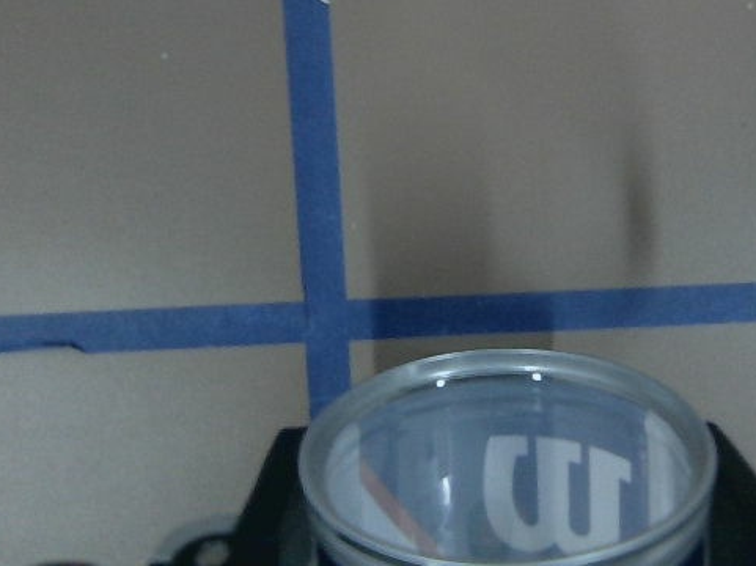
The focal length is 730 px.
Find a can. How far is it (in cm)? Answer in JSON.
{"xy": [525, 456], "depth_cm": 15.6}
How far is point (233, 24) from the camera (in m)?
0.160
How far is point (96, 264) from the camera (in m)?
0.165
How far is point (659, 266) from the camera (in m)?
0.173
